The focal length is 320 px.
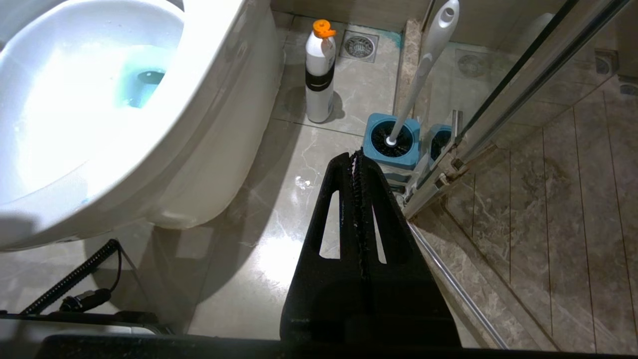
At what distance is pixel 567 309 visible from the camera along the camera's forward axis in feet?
2.09

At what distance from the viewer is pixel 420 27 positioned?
858 mm

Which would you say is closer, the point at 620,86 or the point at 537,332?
the point at 537,332

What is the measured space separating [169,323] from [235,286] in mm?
142

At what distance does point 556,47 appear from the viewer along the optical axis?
22.9 cm

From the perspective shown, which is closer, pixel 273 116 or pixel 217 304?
pixel 217 304

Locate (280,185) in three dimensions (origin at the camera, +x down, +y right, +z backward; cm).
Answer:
(1.6, -9.2, -75.4)

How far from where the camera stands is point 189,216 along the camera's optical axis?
647mm

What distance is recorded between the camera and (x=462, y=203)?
70.8cm

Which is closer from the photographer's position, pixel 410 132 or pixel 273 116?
pixel 410 132

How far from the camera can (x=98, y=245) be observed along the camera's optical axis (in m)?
0.68

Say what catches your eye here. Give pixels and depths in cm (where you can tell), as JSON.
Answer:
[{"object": "brush", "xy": [424, 65]}, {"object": "whole cleaner", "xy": [319, 75], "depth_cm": 65.5}]

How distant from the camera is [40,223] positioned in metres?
0.29

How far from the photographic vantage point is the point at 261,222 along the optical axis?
0.72 meters

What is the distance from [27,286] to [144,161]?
577 mm

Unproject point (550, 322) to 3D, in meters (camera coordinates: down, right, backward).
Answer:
(0.283, 0.454, -0.626)

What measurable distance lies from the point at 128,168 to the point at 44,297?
49.5cm

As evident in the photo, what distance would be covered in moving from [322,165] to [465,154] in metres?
0.42
